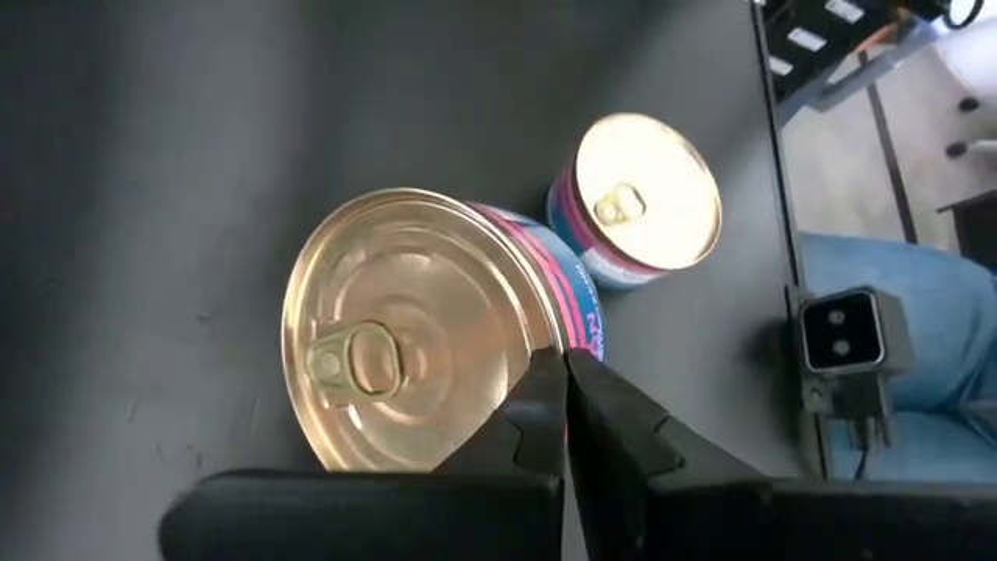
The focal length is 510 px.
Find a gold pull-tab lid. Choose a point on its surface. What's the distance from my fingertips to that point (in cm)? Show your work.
Where the fingertips would meet: at (549, 373), depth ≈ 11.0 cm
Gold pull-tab lid: at (331, 360), depth ≈ 13.2 cm
Forward = object depth - fingertip depth = 13.2 - 11.0 = 2.2 cm
Right of the fingertips ≈ -5.5 cm
Down from the fingertips ≈ 0.1 cm
Straight-line distance = √(forward² + right² + down²) = √(2.2² + (-5.5)² + 0.1²) = 5.9 cm
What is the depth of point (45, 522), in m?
0.16
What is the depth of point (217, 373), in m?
0.19
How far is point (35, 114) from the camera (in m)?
0.20
